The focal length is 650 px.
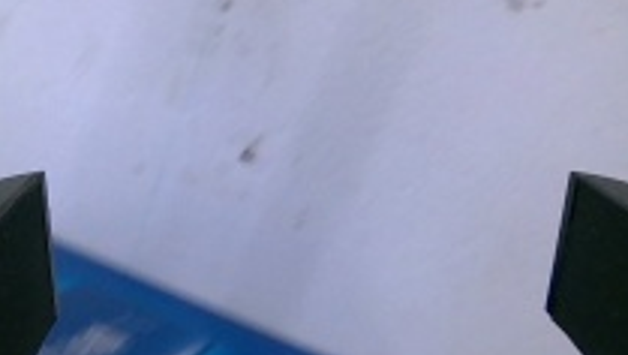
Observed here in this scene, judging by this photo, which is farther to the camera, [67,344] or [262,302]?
[262,302]

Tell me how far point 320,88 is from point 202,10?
7.1cm

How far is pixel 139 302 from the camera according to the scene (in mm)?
296

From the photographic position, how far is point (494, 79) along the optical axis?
31.3 cm

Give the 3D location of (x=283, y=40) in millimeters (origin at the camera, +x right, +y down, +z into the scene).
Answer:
(-16, -67, 322)

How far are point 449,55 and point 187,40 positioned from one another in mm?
127

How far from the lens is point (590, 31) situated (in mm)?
309

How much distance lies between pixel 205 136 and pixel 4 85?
11.6cm

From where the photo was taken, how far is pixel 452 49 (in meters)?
0.315

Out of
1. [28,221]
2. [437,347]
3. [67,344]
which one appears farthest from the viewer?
[437,347]

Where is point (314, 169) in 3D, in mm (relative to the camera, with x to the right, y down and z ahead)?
(-1, -4, 321)

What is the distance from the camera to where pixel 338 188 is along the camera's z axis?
32.0cm

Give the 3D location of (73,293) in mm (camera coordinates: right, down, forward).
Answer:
(-104, 50, 272)

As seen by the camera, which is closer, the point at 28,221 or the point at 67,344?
the point at 28,221

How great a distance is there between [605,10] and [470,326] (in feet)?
0.512

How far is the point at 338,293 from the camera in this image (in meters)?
0.321

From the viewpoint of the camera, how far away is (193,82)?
32.6 cm

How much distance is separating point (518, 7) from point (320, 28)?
9.1 centimetres

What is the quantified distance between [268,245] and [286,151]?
0.047 metres

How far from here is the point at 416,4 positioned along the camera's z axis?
31.6 cm

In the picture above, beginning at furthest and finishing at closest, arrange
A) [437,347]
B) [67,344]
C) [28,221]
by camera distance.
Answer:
1. [437,347]
2. [67,344]
3. [28,221]

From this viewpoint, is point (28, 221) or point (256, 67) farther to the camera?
point (256, 67)

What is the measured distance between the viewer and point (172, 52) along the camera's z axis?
0.327 metres
